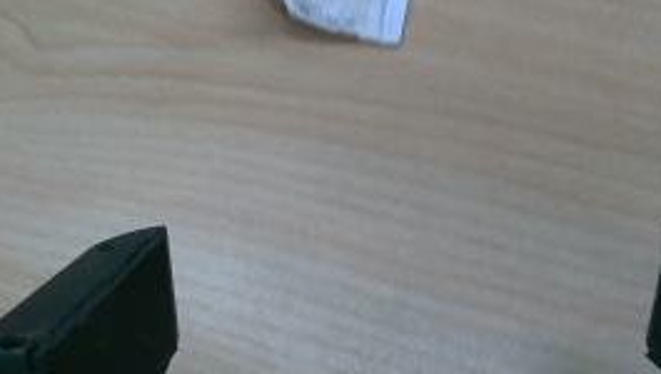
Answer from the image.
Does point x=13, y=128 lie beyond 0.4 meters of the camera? no
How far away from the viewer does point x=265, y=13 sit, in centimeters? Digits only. 19.3
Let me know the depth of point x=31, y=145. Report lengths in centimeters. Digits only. 17.6
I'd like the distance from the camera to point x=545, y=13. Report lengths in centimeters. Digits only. 17.3
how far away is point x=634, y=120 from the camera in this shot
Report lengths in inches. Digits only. 5.8
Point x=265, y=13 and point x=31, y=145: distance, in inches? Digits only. 3.4
